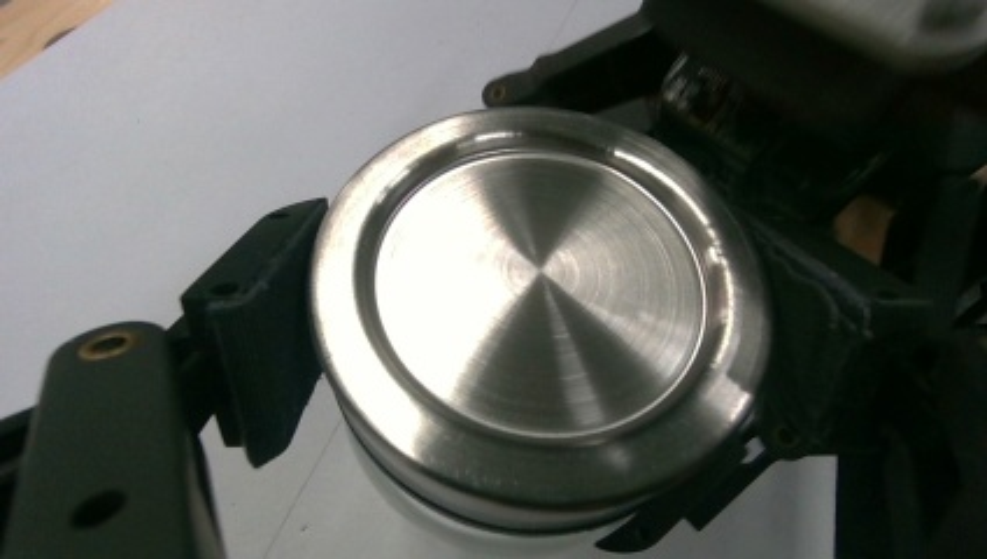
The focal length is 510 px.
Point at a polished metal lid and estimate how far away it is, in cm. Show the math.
Position in the image: (538, 296)
Edge pixels: (343, 409), (726, 217)
Size in pixels = sqrt((726 - 343)**2 + (409 - 217)**2) = 428 px
Physical size ~ 6.8 cm
Depth = focal length * physical size / size in pixels = 510 * 6.8 / 428 = 8.1 cm
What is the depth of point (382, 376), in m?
0.07
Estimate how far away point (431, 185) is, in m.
0.09
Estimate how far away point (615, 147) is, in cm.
9.1
